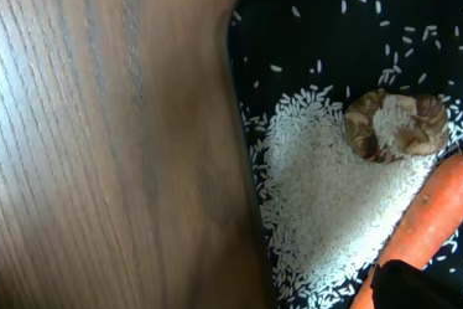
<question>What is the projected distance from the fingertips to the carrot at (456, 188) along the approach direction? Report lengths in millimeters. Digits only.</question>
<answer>132</answer>
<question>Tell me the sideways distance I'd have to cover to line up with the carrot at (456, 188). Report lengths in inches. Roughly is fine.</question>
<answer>right: 6</answer>
